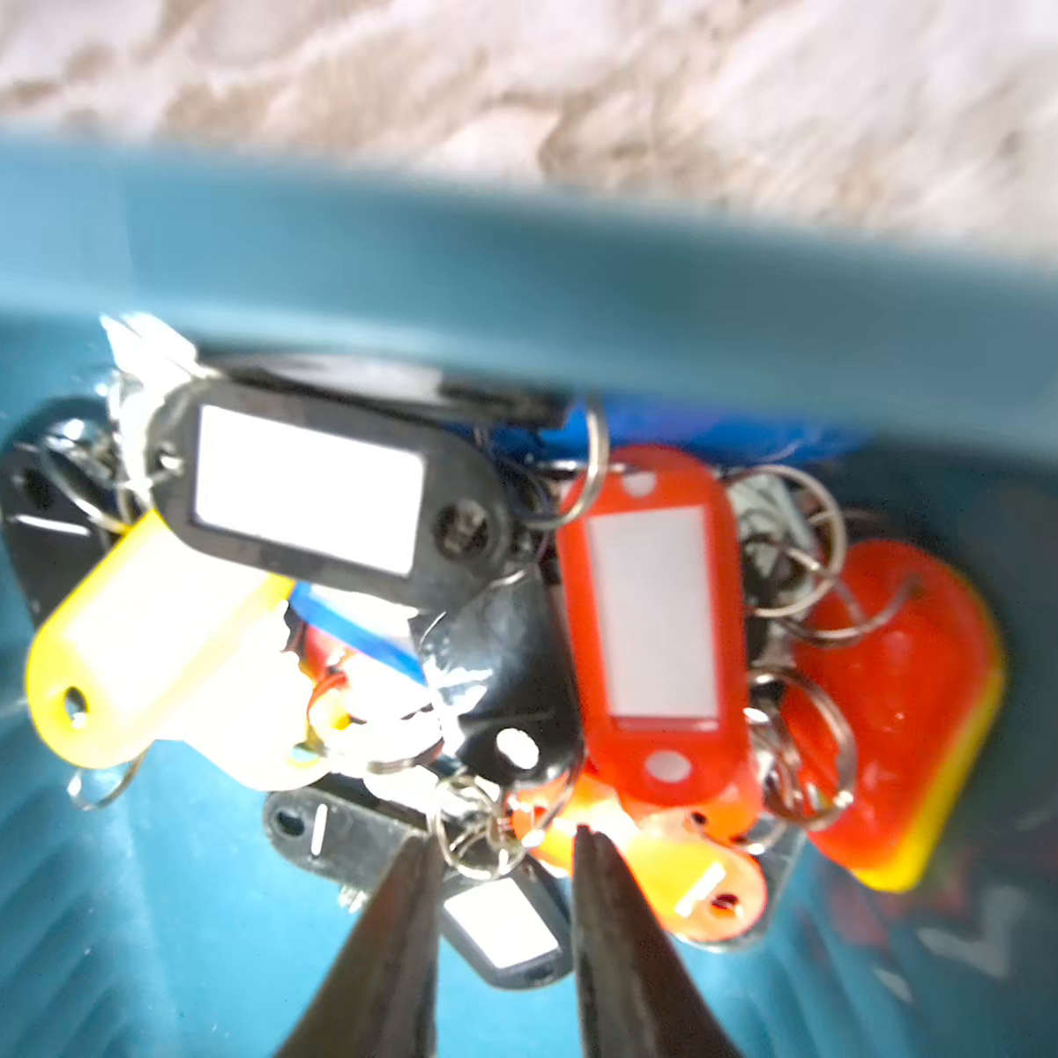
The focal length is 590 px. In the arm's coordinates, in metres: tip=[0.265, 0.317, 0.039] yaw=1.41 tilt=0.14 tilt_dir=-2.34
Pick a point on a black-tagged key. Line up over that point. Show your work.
Black-tagged key: at (318, 490)
Spot straight below the gripper: (514, 843)
Gap right in the image: about -0.024 m
Gap up in the image: about 0.059 m
Image right, in the arm's axes = (cos(yaw), sin(yaw)) = (cos(1.41), sin(1.41)) = (0.160, 0.987)
Image up, in the arm's axes = (-sin(yaw), cos(yaw)) = (-0.987, 0.160)
Move = gap right * image right + gap up * image up = -0.024 * (0.160, 0.987) + 0.059 * (-0.987, 0.160) = (-0.062, -0.014) m
Target = tip + move = (0.265, 0.317) + (-0.062, -0.014) = (0.203, 0.303) m
Length of the move = sqrt((-0.062)^2 + (-0.014)^2) = 0.064 m
Lined up to begin with (within 0.02 m)? 0.064 >= 0.02, so no
